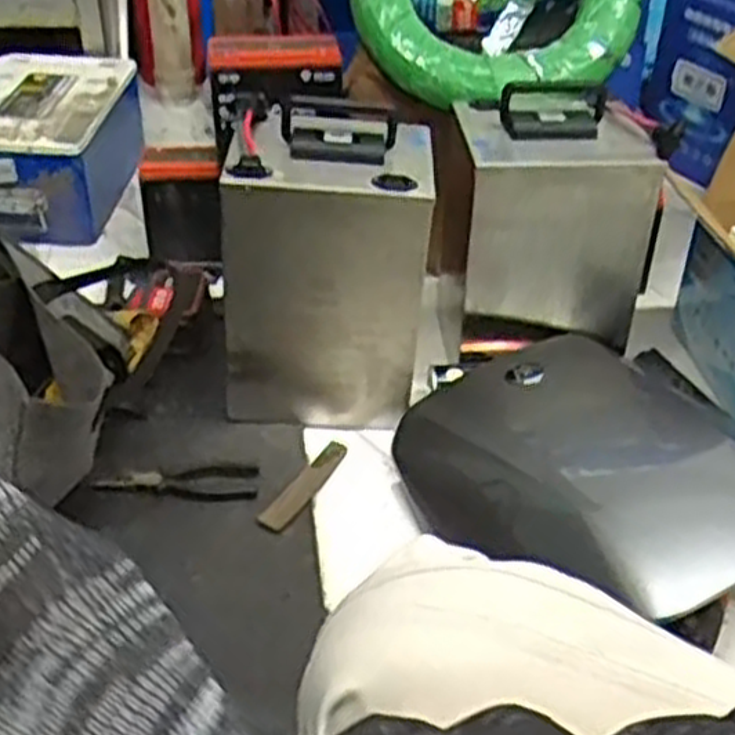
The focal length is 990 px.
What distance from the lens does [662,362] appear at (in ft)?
4.156

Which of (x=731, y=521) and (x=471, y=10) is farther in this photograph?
(x=471, y=10)

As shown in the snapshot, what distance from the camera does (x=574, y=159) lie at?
109.8 centimetres

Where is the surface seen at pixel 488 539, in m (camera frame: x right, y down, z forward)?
(0.139, 0.197, 1.139)

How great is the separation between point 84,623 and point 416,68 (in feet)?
3.441

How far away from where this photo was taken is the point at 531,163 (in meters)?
1.061

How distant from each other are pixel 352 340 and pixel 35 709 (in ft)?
3.100

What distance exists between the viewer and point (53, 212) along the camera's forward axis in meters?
1.441

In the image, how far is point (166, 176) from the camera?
1.301m

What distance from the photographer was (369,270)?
1064 mm

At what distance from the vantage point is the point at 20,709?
0.637 ft

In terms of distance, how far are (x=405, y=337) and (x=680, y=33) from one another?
29.46 inches

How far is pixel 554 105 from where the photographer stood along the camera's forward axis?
111.5 centimetres

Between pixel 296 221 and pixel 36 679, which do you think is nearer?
pixel 36 679

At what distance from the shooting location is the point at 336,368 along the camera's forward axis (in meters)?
1.159

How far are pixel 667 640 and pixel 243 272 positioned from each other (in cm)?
73.5

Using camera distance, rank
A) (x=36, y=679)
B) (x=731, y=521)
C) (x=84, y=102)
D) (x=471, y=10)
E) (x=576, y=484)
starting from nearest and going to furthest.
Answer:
(x=36, y=679), (x=731, y=521), (x=576, y=484), (x=471, y=10), (x=84, y=102)

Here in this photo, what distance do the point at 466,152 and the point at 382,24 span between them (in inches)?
8.04

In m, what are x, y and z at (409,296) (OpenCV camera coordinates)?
(0.046, -0.078, 1.088)

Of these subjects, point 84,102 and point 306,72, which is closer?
point 306,72

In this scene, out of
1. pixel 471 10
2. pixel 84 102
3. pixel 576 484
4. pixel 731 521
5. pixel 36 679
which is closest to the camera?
pixel 36 679

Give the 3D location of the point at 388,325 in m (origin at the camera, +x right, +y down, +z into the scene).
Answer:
(0.024, -0.047, 1.114)

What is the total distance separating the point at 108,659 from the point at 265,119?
945mm
